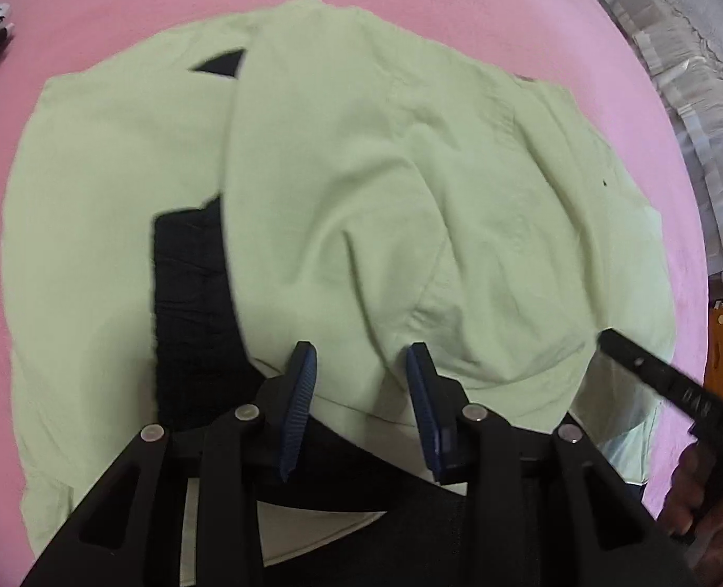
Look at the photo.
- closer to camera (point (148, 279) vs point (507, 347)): point (148, 279)
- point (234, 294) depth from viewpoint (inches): 4.7
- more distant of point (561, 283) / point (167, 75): point (561, 283)
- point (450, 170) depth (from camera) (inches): 6.2
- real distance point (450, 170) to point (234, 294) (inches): 4.7
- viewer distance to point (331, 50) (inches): 5.6
